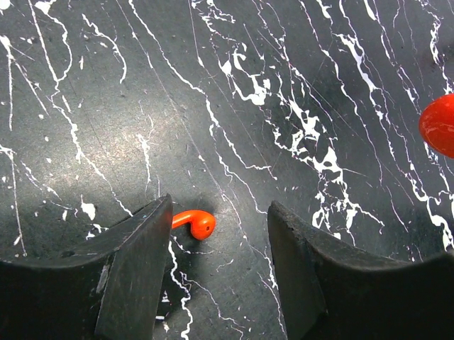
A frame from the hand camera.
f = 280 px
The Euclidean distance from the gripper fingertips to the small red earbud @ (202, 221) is 0.018 m.
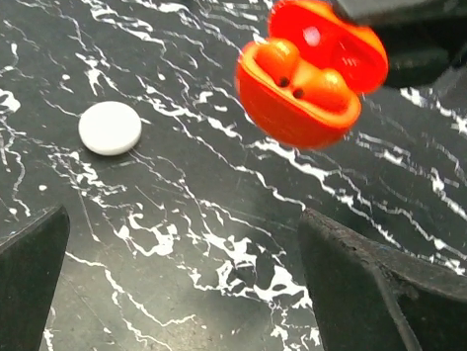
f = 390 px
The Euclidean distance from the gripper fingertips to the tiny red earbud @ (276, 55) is 0.070 m.
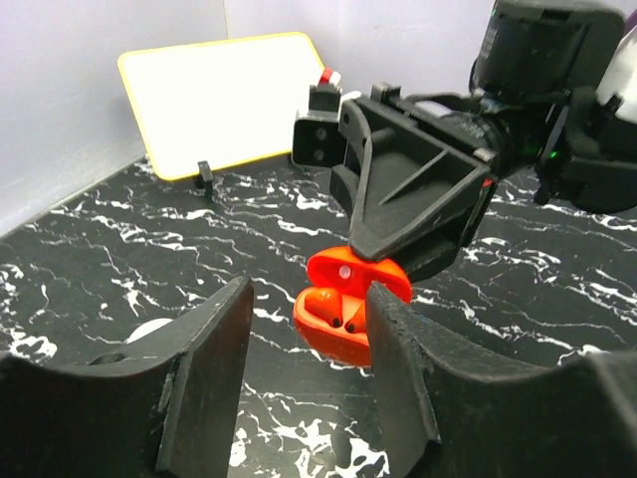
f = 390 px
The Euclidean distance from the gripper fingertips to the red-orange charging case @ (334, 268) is 0.027 m.
